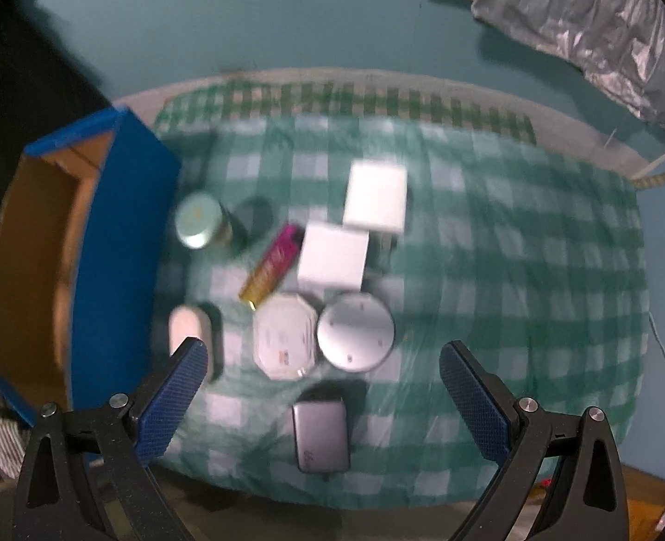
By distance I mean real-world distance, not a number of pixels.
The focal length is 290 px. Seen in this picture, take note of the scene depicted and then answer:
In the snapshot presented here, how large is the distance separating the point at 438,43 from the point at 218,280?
68.1 cm

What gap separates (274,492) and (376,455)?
10.3 centimetres

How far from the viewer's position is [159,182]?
0.774 feet

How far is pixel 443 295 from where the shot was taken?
231 mm

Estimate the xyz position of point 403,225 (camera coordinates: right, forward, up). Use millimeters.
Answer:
(55, 215, 35)

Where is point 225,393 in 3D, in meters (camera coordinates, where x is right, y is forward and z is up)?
(-0.094, 0.224, -0.110)

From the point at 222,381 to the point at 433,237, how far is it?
226mm

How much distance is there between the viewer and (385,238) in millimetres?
240

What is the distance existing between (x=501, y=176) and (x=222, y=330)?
0.310 metres

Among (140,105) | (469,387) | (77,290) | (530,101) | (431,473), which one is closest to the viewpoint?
(469,387)

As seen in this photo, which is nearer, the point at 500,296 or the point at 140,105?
the point at 500,296

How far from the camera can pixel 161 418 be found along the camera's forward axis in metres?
0.068

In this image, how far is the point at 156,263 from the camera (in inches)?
9.63

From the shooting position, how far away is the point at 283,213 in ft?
0.819

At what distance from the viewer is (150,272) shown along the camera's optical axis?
0.769 feet

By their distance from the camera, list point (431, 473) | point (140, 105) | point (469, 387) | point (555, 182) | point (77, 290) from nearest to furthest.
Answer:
point (469, 387) < point (77, 290) < point (431, 473) < point (555, 182) < point (140, 105)

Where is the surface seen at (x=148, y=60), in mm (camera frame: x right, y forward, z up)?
(-516, 512, 593)

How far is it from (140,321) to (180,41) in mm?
717

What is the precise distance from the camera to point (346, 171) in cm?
25.4

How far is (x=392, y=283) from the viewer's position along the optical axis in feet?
0.772

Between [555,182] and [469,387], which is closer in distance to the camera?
[469,387]

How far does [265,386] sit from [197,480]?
0.139m

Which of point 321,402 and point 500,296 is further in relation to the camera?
point 500,296
